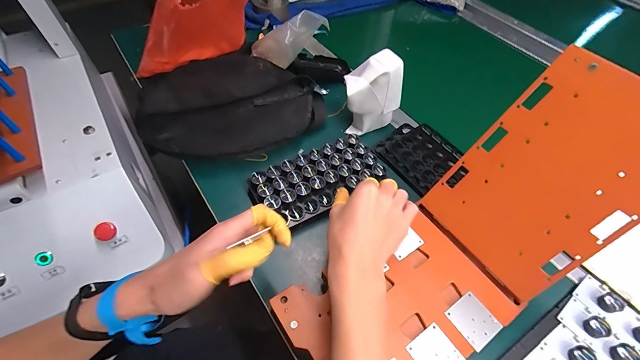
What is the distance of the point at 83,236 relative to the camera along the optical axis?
0.472m

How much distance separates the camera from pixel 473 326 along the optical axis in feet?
1.083

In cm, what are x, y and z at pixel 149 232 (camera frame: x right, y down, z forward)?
(-29.0, 8.9, 51.3)

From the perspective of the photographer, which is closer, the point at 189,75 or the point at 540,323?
the point at 540,323

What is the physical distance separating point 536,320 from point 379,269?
0.229 meters

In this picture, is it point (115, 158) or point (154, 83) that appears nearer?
point (115, 158)

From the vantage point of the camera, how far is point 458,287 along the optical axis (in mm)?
355

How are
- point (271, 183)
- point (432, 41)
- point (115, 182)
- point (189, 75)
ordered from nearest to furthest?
point (271, 183), point (115, 182), point (189, 75), point (432, 41)

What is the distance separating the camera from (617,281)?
1.290 ft

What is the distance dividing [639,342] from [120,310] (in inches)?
21.75

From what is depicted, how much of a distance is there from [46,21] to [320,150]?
623 millimetres

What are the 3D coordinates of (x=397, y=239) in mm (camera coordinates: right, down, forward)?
(84, 64, 328)

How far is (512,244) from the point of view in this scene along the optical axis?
0.343m

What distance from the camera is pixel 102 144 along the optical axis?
0.515 m

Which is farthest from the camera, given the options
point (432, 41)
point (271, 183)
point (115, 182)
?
point (432, 41)

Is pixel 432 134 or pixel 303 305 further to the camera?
pixel 432 134

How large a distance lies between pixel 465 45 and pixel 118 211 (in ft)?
3.046

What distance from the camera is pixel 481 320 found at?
33.4cm

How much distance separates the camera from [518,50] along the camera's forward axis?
2.480 feet

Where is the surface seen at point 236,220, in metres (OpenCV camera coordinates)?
(-0.079, 0.038, 0.285)

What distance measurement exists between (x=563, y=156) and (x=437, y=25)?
27.42 inches

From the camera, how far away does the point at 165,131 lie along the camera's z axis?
1.606 feet

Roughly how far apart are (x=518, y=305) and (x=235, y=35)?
62.3 cm
